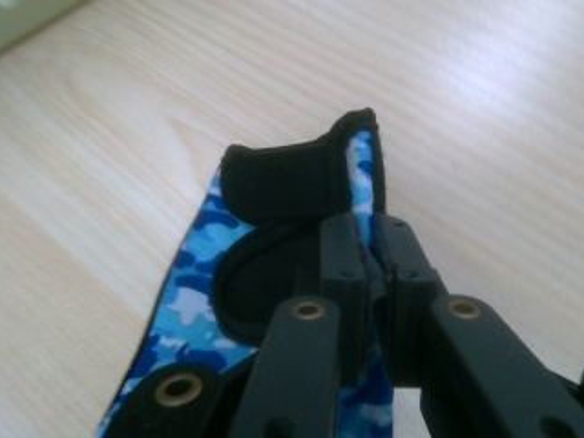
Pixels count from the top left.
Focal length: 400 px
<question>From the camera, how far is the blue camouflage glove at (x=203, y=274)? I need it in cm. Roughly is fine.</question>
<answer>14 cm</answer>
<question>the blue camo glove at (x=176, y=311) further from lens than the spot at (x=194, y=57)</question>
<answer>no</answer>
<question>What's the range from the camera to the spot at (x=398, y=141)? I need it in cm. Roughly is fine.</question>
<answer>18 cm</answer>
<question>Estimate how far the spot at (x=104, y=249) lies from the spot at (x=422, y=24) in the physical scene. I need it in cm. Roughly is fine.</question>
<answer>20 cm</answer>
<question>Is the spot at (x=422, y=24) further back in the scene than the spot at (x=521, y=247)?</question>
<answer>yes</answer>
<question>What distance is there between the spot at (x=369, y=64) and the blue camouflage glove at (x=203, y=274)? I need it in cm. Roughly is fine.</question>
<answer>14 cm</answer>
